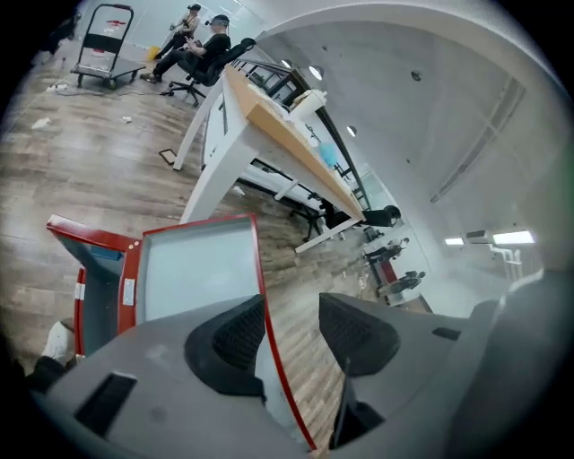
Question: What distance is the spot at (316, 304) from the camera at, in feet? Format: JSON
Answer: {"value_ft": 4.1}

Question: From this vantage point, how far off is the spot at (171, 159), in feet? Format: JSON
Answer: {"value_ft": 2.5}

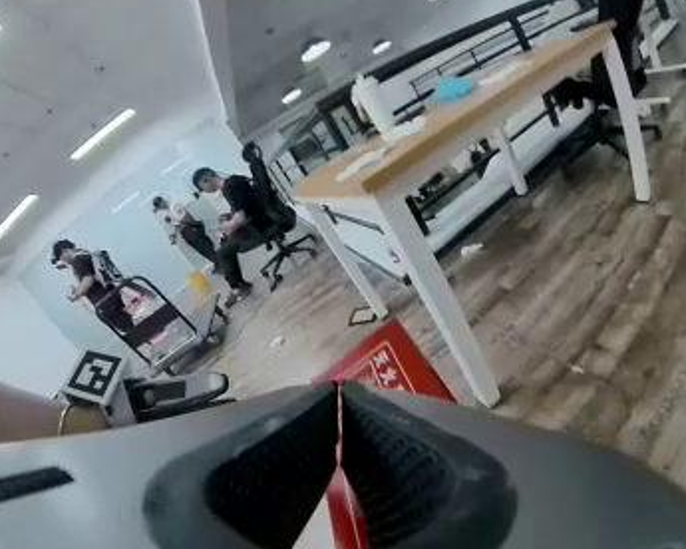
Question: What distance is the spot at (98, 225) from the camera at, in feet? Format: JSON
Answer: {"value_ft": 14.8}

Question: From this vantage point, how far off is the spot at (506, 281), in feet? Format: JSON
Answer: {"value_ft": 3.8}

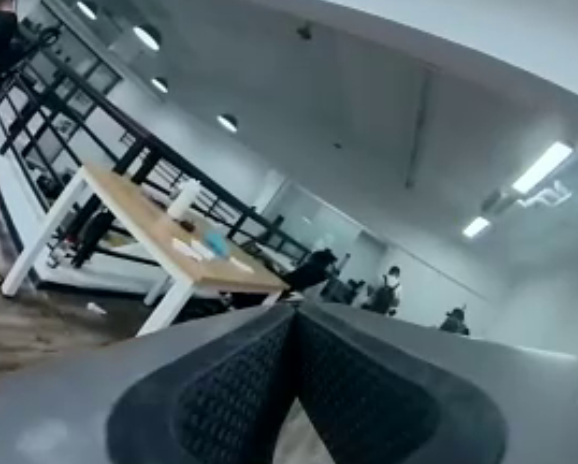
Question: What distance is the spot at (213, 273) from the camera at, in feet? Format: JSON
Answer: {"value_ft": 3.8}

Question: From this vantage point, how far off is the spot at (323, 269), in feet? Format: JSON
Answer: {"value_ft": 7.9}

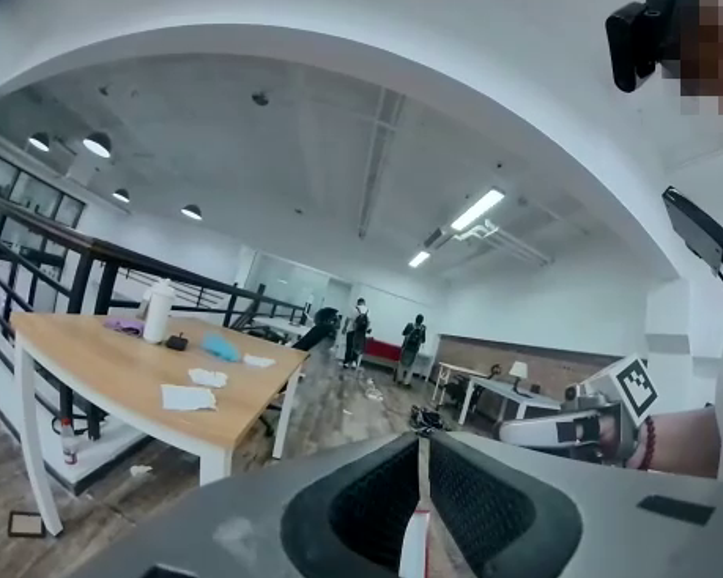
Question: What distance is the spot at (525, 266) from the camera at, in feet? Format: JSON
Answer: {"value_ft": 11.6}

Question: From this vantage point, how far off is the spot at (575, 191), in feet? Format: JSON
Answer: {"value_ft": 3.4}

